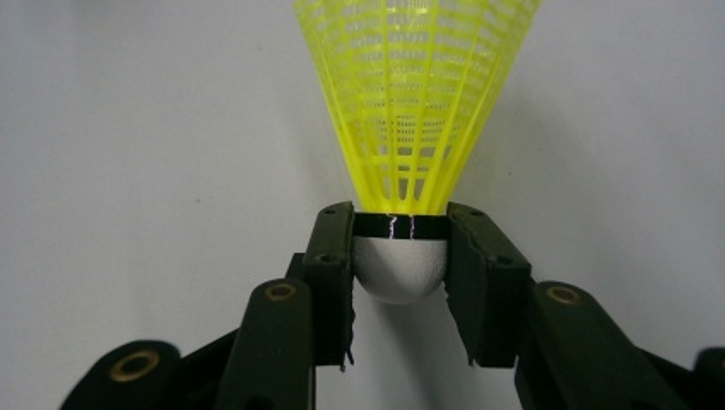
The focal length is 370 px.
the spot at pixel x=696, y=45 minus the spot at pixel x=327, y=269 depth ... 0.07 meters
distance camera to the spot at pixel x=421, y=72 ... 0.07 meters
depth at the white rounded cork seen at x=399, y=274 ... 0.08 meters
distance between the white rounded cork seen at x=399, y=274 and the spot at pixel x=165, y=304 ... 0.10 meters
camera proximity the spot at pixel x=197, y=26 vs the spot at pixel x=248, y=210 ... The spot at pixel x=248, y=210
